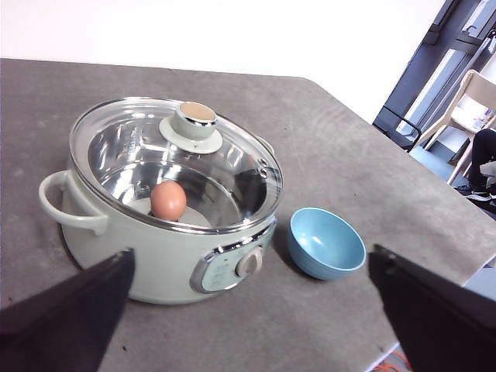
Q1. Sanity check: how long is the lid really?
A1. Roughly 9.5 inches.

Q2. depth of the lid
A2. Roughly 17.5 inches.

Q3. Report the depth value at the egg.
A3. Roughly 16.4 inches.

